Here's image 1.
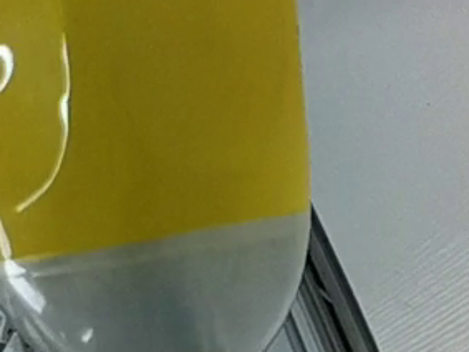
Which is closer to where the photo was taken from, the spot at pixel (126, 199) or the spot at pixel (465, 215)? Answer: spot at pixel (126, 199)
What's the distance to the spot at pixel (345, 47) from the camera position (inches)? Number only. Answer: 15.8
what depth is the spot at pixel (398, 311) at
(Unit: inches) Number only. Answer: 12.6
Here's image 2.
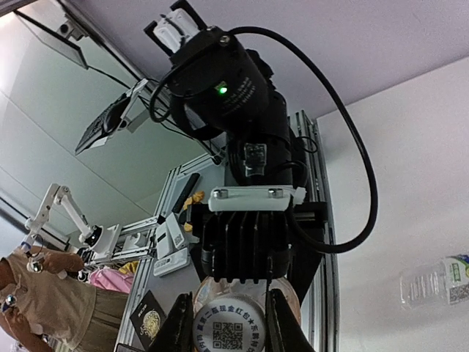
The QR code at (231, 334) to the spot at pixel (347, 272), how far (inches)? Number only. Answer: 14.7
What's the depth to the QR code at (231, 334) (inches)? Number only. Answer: 2.8
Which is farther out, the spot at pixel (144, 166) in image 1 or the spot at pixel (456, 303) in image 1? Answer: spot at pixel (456, 303) in image 1
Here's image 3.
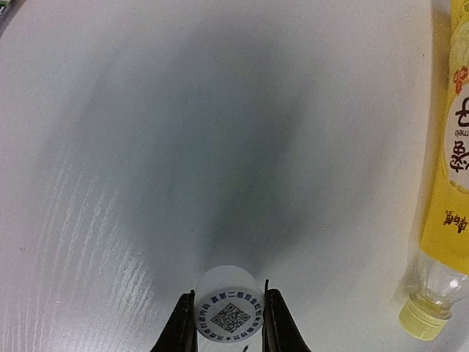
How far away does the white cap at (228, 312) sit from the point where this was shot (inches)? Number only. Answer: 2.8
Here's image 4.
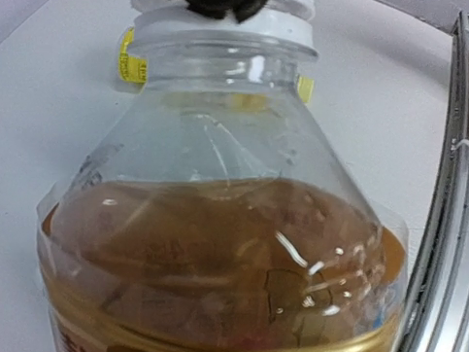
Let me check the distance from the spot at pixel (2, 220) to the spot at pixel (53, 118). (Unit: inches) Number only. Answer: 5.6
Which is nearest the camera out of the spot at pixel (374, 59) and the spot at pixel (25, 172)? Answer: spot at pixel (25, 172)
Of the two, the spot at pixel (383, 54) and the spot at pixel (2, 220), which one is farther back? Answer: spot at pixel (383, 54)
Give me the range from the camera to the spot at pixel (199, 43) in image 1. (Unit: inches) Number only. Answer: 2.4
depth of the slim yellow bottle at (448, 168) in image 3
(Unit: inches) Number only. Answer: 3.6
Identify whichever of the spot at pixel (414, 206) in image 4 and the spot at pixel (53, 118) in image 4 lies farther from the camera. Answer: spot at pixel (53, 118) in image 4
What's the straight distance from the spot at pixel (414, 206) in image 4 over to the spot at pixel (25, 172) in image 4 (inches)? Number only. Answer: 17.1
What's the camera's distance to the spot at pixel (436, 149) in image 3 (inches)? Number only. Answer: 4.3
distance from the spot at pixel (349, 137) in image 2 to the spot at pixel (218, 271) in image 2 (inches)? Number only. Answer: 21.6
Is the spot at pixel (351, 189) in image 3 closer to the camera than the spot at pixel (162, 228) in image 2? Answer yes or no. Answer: yes
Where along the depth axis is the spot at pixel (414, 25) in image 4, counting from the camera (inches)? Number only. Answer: 17.9
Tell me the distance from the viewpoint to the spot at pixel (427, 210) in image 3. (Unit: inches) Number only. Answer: 4.3
